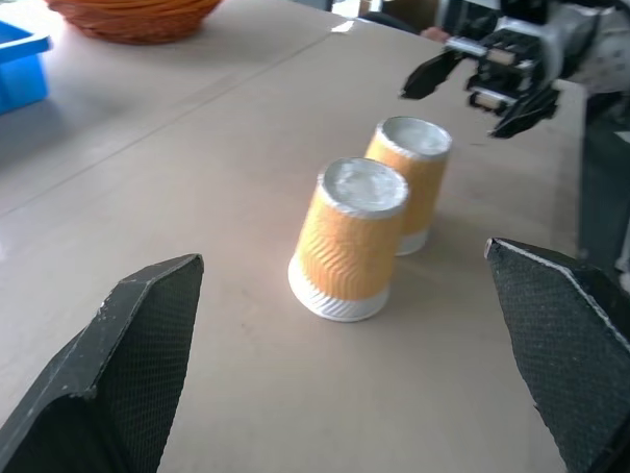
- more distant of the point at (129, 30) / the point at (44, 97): The point at (129, 30).
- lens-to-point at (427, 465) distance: 20.1 centimetres.
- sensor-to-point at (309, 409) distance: 21.5 centimetres.
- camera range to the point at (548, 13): 29.5 centimetres.
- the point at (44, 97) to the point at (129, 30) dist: 14.3 centimetres.
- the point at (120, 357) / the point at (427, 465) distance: 18.9 centimetres.
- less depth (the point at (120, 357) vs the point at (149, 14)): The point at (120, 357).
